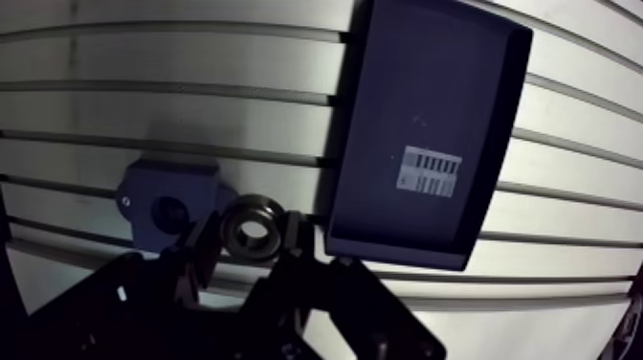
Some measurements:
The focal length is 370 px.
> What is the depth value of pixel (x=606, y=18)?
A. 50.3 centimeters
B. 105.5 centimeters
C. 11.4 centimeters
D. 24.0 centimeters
D. 24.0 centimeters
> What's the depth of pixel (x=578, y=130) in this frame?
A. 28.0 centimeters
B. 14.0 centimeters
A. 28.0 centimeters
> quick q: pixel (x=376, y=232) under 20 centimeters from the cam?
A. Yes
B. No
B. No
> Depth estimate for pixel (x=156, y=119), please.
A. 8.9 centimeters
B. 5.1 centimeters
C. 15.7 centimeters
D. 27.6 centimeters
D. 27.6 centimeters
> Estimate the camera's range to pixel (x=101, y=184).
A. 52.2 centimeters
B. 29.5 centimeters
B. 29.5 centimeters
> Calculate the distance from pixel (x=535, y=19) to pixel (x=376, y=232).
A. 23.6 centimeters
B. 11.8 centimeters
A. 23.6 centimeters
